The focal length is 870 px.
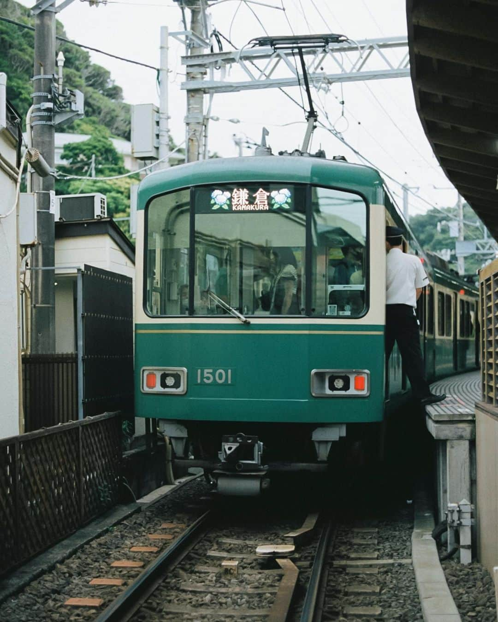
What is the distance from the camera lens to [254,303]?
734cm

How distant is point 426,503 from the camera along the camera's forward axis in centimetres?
825

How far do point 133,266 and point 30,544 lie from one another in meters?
8.54

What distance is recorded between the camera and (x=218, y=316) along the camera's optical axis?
290 inches

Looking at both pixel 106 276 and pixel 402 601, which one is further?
pixel 106 276

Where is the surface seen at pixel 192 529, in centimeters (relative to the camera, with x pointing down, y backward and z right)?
(180, -719, -47)

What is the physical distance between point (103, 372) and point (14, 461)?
2942 millimetres

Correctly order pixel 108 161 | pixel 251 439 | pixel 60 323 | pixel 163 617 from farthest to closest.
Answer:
1. pixel 108 161
2. pixel 60 323
3. pixel 251 439
4. pixel 163 617

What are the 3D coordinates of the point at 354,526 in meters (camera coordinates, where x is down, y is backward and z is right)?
(1.94, -7.82, 0.95)

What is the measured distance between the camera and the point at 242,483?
719 cm

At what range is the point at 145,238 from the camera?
7.76m

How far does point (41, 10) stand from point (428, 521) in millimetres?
7544

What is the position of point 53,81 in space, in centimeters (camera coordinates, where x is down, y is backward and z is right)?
(-285, -1084, -243)

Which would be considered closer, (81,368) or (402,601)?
(402,601)

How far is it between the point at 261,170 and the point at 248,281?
38.3 inches

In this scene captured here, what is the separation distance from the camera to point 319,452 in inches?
287

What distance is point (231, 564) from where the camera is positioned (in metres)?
6.16

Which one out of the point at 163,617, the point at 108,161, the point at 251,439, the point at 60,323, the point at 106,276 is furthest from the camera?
the point at 108,161

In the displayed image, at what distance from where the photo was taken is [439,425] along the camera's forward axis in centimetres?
661

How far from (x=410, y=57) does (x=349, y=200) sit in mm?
1373

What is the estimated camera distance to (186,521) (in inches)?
306

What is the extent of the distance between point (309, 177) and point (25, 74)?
36743 mm

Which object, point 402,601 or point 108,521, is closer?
point 402,601
